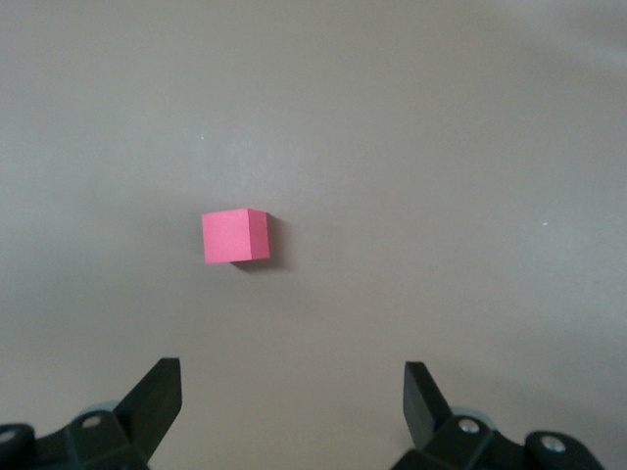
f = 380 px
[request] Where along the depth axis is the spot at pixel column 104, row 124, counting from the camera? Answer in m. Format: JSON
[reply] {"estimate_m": 0.551}
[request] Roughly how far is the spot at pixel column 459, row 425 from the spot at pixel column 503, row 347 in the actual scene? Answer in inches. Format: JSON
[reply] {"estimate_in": 14.4}
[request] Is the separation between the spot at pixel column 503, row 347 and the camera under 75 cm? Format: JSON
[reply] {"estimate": true}
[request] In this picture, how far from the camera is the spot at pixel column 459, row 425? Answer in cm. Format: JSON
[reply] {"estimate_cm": 10.5}
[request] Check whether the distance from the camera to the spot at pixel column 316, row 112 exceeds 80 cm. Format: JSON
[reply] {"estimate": false}
